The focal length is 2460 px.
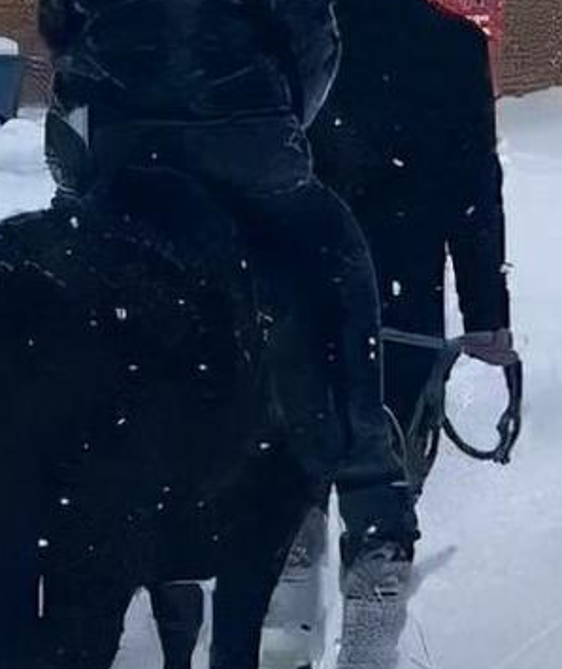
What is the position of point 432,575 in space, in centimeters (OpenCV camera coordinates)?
(45, 72, 731)

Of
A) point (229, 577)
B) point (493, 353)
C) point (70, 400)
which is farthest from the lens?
point (493, 353)

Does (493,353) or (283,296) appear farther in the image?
(493,353)

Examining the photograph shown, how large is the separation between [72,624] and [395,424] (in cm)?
157

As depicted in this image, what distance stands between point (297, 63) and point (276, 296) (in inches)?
19.1

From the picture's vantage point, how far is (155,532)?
14.8ft

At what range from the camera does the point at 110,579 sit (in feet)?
14.1

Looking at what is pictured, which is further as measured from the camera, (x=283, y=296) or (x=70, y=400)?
(x=283, y=296)

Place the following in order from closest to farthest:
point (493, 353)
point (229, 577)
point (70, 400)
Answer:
1. point (70, 400)
2. point (229, 577)
3. point (493, 353)

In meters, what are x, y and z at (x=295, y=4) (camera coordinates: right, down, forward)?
(0.03, -0.63, 4.69)

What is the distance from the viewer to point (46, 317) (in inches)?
163

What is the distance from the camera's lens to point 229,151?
4703 millimetres

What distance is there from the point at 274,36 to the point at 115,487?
0.98 meters

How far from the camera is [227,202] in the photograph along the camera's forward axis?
474 centimetres

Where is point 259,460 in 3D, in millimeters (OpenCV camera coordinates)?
(-43, 252, 4895)

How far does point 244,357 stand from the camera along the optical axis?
449cm

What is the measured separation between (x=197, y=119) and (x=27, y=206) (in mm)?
11078

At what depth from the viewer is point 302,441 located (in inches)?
196

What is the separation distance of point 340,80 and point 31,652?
2.14 m

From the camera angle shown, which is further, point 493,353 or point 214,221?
point 493,353

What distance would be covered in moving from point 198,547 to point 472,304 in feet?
4.79

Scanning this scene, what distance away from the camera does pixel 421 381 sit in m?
6.05

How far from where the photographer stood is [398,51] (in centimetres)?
582
